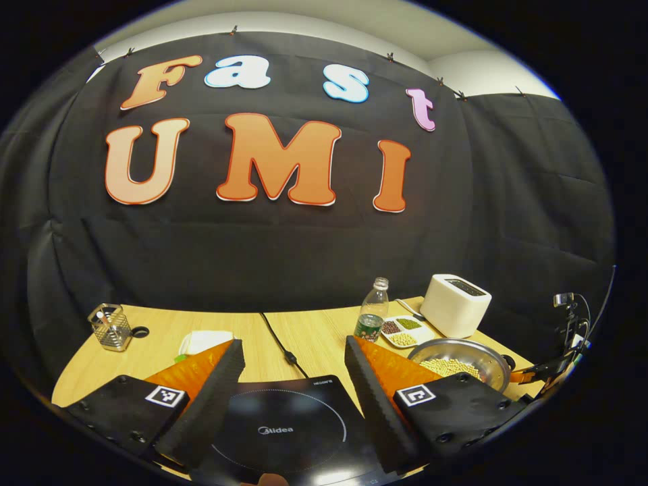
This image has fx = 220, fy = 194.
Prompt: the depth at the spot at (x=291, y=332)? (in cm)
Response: roughly 53.1 cm

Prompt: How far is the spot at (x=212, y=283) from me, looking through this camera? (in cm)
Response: roughly 59.1 cm

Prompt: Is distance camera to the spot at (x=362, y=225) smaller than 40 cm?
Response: no

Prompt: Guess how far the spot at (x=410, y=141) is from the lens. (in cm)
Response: roughly 74.8 cm

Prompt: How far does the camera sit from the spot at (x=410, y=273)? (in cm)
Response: roughly 87.1 cm

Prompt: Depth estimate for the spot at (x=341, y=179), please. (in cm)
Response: roughly 67.3 cm

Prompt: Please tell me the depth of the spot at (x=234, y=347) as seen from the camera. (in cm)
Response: roughly 12.1 cm

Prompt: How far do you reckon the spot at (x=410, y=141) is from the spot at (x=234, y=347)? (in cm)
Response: roughly 93.4 cm

